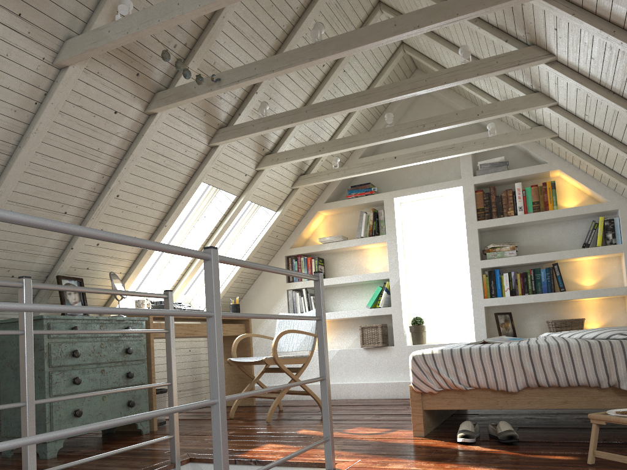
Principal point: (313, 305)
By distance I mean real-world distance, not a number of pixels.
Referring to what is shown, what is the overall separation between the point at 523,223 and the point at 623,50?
234 centimetres

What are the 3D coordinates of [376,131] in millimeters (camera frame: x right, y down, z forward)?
(437, -1197, 3709)

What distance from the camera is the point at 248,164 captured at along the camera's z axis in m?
4.02

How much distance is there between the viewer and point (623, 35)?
2079 mm

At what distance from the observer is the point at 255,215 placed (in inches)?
191

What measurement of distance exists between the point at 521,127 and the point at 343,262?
6.35 feet

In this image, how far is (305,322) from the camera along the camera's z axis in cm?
412

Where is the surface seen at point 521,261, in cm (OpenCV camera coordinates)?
(168, -35, 435)

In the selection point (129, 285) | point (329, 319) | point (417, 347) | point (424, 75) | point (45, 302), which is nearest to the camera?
point (424, 75)

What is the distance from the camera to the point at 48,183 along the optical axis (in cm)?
290

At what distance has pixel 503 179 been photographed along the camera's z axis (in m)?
4.43

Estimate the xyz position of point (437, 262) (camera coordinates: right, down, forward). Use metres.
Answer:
(1.15, -0.40, 5.00)

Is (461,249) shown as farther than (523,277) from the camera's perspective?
Yes

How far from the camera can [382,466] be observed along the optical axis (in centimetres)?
221

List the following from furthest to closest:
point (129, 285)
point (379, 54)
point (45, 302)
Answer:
point (379, 54), point (129, 285), point (45, 302)

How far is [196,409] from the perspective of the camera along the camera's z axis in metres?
4.79

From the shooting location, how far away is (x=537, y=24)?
2.52m

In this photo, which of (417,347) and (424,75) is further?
(417,347)

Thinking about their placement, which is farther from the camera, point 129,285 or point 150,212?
point 129,285

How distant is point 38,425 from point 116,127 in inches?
65.8

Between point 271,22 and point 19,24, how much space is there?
147cm

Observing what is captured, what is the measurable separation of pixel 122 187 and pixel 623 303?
3775 mm

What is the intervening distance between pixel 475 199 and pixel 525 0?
2.39 meters
